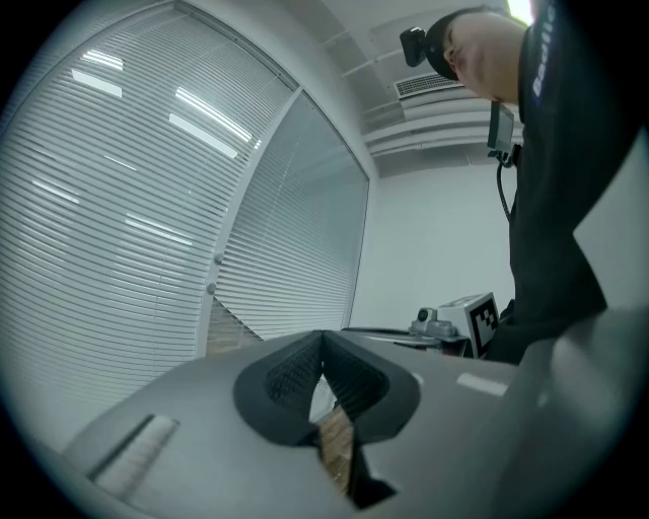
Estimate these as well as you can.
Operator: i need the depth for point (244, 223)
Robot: ~50.6 centimetres
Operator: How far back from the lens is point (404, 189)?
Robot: ~127.2 centimetres
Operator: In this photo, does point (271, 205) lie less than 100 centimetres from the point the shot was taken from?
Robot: yes
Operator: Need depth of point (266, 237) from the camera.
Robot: ~57.2 centimetres
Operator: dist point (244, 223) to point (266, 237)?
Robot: ~9.9 centimetres
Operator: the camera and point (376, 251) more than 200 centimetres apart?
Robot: no
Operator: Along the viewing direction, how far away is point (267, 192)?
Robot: ~56.7 centimetres
